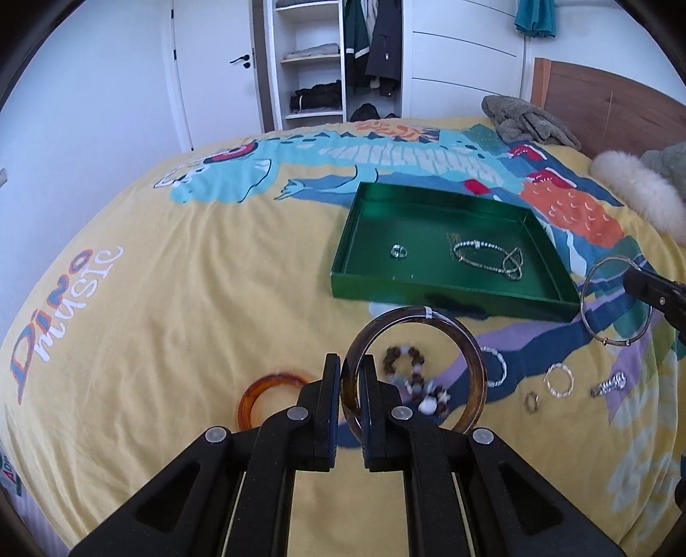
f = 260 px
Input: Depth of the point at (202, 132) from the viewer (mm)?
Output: Depth: 1686 millimetres.
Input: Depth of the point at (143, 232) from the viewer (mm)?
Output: Depth: 406 millimetres.
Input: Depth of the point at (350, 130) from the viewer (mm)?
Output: Depth: 788 millimetres.
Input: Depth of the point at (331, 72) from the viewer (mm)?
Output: Depth: 1358 millimetres.
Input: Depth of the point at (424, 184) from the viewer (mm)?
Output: Depth: 457 millimetres.
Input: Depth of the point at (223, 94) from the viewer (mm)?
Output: Depth: 1402 millimetres.
